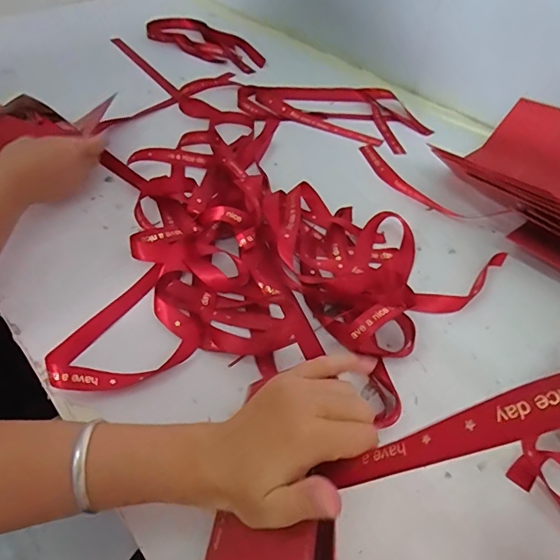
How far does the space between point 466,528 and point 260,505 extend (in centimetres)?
17.1

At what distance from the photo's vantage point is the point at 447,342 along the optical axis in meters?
0.42

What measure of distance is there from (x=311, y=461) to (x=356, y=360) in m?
0.07

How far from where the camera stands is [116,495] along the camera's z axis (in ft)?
0.88

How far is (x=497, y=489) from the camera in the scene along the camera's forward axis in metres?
0.33

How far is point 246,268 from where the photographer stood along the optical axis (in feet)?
1.45

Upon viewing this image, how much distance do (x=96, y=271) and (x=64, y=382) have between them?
13.9 cm

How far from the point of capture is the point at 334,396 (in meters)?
0.26

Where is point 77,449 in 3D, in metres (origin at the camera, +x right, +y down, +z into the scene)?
(-0.125, 0.104, 0.275)

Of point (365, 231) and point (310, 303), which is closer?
point (310, 303)

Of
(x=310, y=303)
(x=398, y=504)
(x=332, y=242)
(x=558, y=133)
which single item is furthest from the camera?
(x=558, y=133)

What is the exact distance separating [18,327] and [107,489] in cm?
22.3

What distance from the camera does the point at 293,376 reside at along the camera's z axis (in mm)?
282

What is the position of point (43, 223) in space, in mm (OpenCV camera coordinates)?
(-276, -66, 521)

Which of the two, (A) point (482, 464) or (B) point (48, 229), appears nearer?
(A) point (482, 464)

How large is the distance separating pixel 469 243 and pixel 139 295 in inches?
14.75

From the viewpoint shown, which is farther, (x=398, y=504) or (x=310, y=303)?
(x=310, y=303)

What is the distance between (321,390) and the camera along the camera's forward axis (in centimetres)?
26.6

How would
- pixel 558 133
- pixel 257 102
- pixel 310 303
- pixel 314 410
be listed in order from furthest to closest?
pixel 257 102, pixel 558 133, pixel 310 303, pixel 314 410

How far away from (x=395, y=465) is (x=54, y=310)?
35.0cm

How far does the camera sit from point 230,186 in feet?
1.77

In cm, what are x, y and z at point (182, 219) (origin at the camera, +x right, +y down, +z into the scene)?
(-11.1, -6.9, 50.5)

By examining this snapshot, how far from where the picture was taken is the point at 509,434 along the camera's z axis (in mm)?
194
